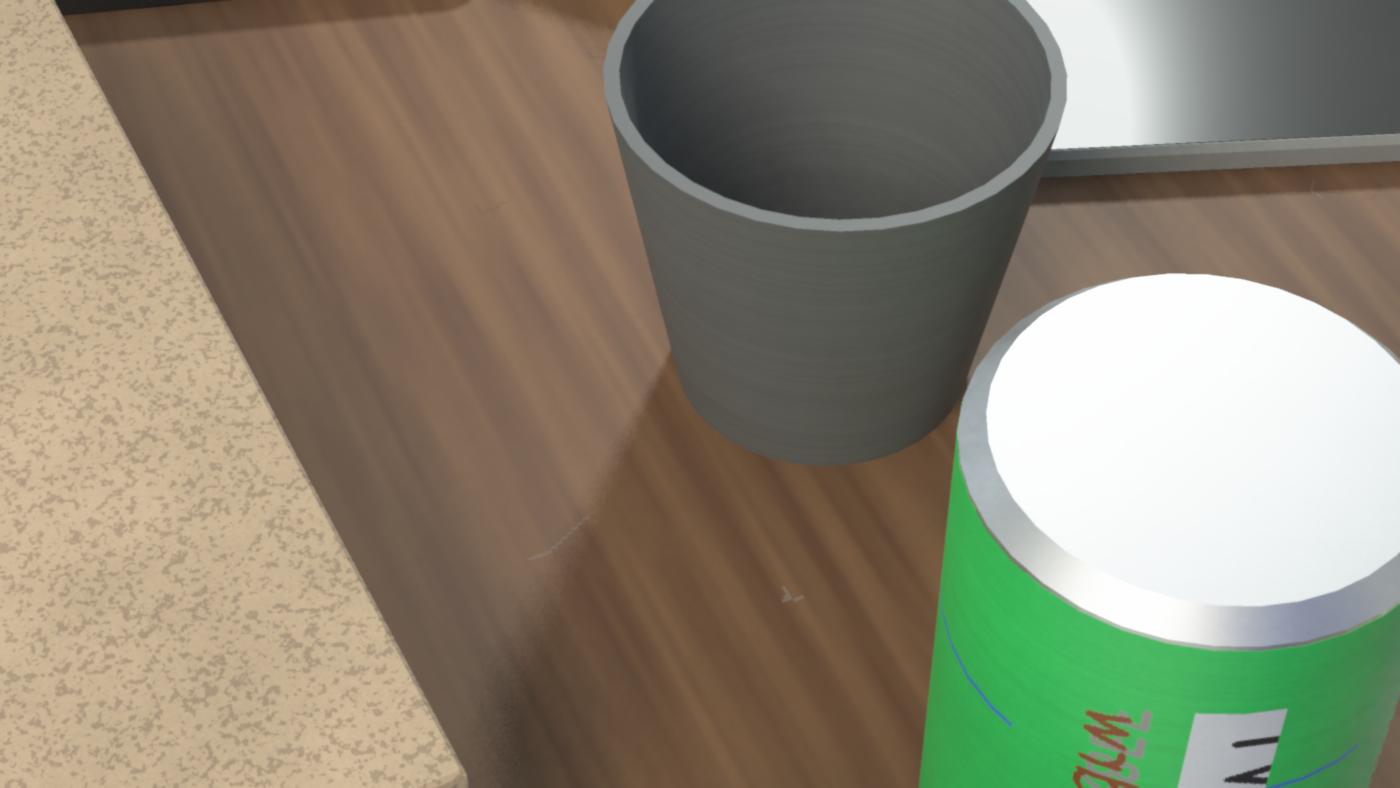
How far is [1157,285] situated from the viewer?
1.305 ft

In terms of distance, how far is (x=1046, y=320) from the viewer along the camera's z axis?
0.393 metres

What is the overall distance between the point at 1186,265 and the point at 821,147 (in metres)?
0.086

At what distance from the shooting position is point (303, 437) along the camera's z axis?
1.721 ft

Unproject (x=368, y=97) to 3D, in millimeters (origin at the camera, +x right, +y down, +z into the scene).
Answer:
(-77, -69, 598)

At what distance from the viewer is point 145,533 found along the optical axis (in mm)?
438

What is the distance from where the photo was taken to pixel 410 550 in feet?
1.654

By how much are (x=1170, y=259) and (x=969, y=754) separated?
7.33 inches

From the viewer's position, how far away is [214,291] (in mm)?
554

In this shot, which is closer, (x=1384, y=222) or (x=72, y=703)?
(x=72, y=703)

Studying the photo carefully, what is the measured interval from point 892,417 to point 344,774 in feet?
0.497

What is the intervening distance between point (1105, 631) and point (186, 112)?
30.9 cm

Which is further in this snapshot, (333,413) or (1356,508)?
(333,413)

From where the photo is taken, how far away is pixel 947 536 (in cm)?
39.8

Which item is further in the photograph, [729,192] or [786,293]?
[729,192]

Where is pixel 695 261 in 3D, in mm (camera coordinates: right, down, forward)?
(-1, -25, 477)

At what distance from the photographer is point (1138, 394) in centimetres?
38.2
